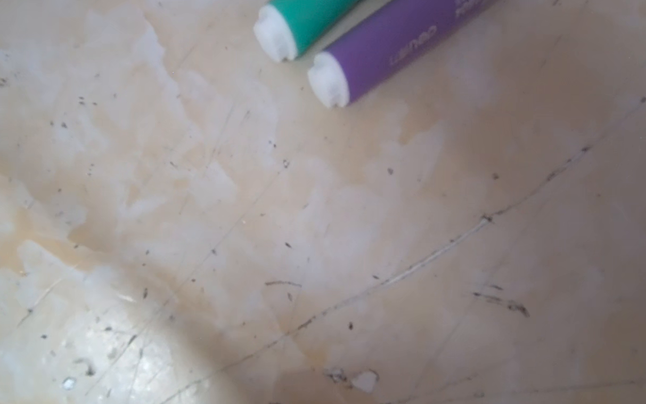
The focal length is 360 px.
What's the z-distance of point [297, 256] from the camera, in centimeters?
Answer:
roughly 10.6 centimeters
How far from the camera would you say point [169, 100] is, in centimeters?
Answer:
roughly 10.6 centimeters
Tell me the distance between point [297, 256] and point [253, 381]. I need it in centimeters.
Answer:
roughly 3.7 centimeters
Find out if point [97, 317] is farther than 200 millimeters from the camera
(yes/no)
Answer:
no
